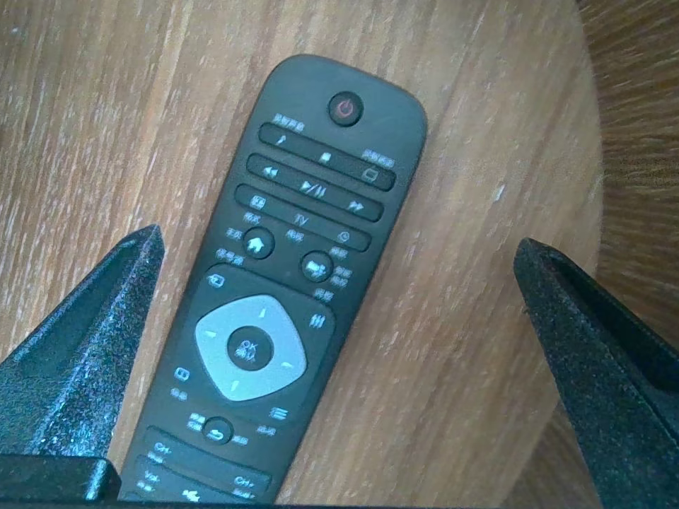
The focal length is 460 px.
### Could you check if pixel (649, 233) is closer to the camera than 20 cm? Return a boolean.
True

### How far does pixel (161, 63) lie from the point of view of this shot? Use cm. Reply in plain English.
That's 13.8 cm.

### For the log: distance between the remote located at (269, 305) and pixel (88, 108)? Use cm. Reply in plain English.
About 8.6 cm apart.

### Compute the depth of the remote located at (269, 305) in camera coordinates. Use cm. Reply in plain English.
Estimated at 12.9 cm.

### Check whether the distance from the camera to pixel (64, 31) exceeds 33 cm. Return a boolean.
False

